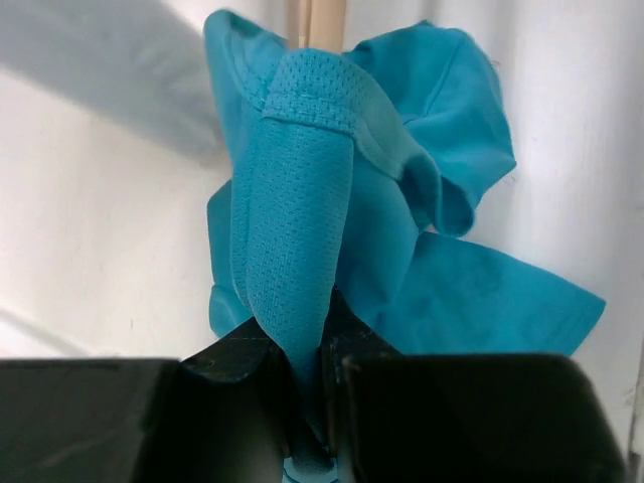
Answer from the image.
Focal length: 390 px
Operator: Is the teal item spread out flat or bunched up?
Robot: Bunched up
Operator: Depth estimate for the t-shirt at x=303, y=201, please. Measure in centimetres.
Robot: 8.9 centimetres
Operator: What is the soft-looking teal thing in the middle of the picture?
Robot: A piece of fabric, likely clothing
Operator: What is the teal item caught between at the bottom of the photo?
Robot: Two black gripper fingers
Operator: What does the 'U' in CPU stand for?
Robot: Unit
Operator: Guess how far pixel x=39, y=331 is from the lens. Measure in centimetres.
Robot: 41.0 centimetres
